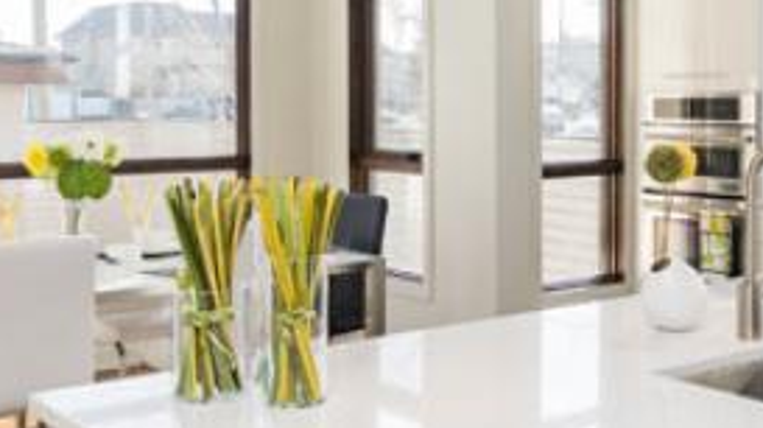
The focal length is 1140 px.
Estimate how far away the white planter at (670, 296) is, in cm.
219.7
